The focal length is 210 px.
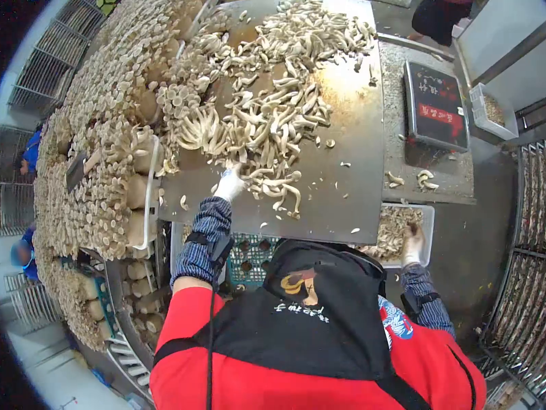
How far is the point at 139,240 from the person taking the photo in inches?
29.38

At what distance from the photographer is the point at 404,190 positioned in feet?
2.464

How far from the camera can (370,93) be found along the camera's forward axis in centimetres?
61.2

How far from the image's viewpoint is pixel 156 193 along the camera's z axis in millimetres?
746

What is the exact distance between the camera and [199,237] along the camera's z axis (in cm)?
44.2

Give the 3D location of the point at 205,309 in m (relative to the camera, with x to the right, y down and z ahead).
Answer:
(-0.106, 0.156, 0.276)

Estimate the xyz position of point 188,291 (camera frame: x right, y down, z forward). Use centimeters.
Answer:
(-15.4, 15.2, 32.8)

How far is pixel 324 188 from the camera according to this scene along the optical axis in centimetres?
64.8

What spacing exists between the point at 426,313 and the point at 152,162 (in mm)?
968

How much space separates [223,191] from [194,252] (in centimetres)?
19.3

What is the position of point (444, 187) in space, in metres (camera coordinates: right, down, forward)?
(0.754, -0.077, 0.690)

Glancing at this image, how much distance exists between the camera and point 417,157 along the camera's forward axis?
0.721 meters

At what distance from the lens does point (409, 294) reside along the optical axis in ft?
1.306

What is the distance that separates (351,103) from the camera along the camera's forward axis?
62.8 cm

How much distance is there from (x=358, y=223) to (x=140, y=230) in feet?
2.749
